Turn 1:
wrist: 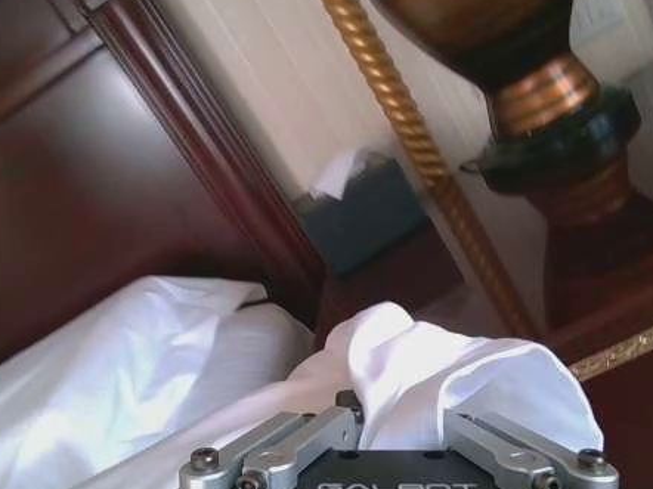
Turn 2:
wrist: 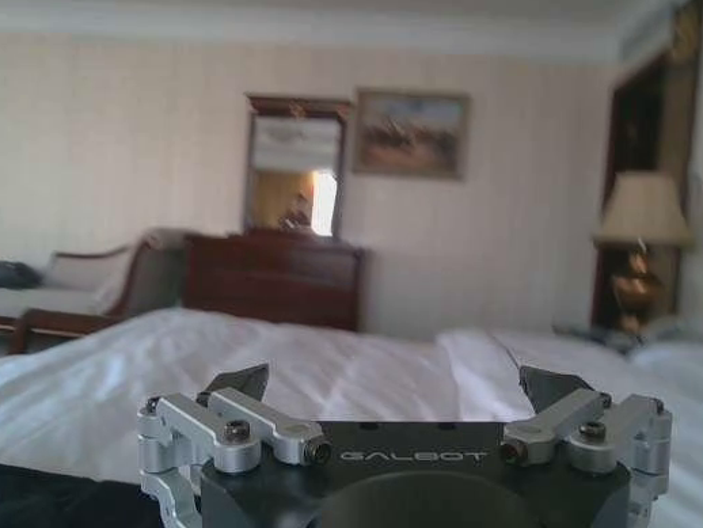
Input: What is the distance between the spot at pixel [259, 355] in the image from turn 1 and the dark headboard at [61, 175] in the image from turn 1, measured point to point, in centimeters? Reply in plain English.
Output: As the crow flies, the spot at pixel [259, 355] in the image from turn 1 to the dark headboard at [61, 175] in the image from turn 1 is 41.9 cm.
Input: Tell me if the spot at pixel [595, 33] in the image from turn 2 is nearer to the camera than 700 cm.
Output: yes
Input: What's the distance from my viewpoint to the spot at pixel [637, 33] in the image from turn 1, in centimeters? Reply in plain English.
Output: The distance from the camera to the spot at pixel [637, 33] in the image from turn 1 is 79.9 cm.
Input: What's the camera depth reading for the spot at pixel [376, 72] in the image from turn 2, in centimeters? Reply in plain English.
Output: The spot at pixel [376, 72] in the image from turn 2 sits 369.7 cm from the camera.
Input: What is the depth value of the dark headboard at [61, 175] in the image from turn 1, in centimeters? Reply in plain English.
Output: The dark headboard at [61, 175] in the image from turn 1 has a depth from the camera of 84.0 cm.
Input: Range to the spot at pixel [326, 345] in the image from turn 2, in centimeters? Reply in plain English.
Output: Looking through the camera, the spot at pixel [326, 345] in the image from turn 2 is about 156.5 cm away.
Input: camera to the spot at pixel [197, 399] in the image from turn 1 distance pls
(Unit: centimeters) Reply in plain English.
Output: The scene depth at the spot at pixel [197, 399] in the image from turn 1 is 61.7 cm.
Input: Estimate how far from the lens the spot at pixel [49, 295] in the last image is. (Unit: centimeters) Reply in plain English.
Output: The distance from the camera to the spot at pixel [49, 295] in the last image comes out to 341.5 cm.
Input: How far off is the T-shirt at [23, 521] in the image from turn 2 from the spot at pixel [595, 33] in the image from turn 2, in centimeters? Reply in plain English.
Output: distance from the spot at pixel [595, 33] in the image from turn 2 to the T-shirt at [23, 521] in the image from turn 2 is roughly 401.1 cm
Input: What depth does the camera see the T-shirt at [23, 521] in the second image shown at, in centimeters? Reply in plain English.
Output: The T-shirt at [23, 521] in the second image shown has a depth from the camera of 54.9 cm.
